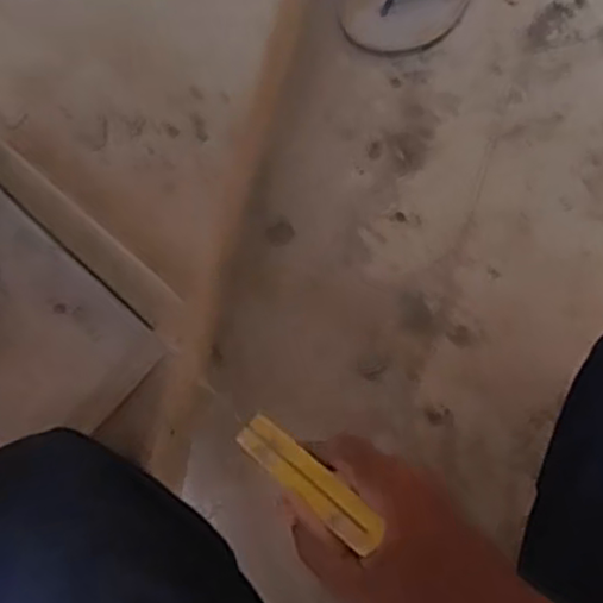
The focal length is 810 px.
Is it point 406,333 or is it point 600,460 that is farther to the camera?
point 406,333

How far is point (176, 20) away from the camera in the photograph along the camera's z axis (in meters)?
0.682

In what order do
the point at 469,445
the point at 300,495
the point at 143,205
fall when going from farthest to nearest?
1. the point at 469,445
2. the point at 143,205
3. the point at 300,495

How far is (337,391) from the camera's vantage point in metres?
0.781

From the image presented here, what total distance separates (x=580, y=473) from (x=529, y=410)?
0.243 metres

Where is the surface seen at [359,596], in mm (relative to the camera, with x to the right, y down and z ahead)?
(29, 144, 399)

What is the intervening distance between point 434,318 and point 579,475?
10.63 inches

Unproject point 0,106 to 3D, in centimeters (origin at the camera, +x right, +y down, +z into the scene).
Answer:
(-24.7, -16.1, 68.4)

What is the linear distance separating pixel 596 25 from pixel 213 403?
22.22 inches

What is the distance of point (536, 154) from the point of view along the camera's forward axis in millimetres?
826

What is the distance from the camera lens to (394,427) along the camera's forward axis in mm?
775

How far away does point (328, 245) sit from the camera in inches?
32.14

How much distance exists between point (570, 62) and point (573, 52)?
0.038 feet

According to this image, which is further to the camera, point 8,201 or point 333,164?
point 333,164

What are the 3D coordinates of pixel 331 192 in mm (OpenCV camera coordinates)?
(31, -112, 827)

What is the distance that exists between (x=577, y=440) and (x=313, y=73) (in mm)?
469

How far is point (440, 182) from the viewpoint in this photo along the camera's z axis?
2.716 ft

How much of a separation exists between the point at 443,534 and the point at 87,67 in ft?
1.617

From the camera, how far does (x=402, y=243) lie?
2.674ft

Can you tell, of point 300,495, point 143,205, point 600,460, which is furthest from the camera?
point 143,205

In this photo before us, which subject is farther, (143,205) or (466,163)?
(466,163)

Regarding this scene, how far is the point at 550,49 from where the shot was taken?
2.768 feet

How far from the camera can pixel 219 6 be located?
683 mm
